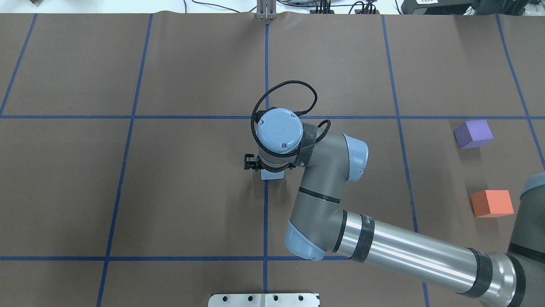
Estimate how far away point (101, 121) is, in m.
0.892
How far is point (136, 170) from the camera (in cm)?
83.2
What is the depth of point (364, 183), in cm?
82.8
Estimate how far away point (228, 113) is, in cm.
90.1
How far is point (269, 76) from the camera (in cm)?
95.1
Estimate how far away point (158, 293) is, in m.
0.729
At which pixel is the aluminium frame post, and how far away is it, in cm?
(266, 9), 99.1 cm
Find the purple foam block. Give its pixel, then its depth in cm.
(471, 133), 82.1 cm
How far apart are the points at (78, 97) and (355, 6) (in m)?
1.042
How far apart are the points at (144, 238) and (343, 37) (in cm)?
87.5
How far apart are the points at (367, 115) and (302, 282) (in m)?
0.509
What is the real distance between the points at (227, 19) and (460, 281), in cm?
98.4
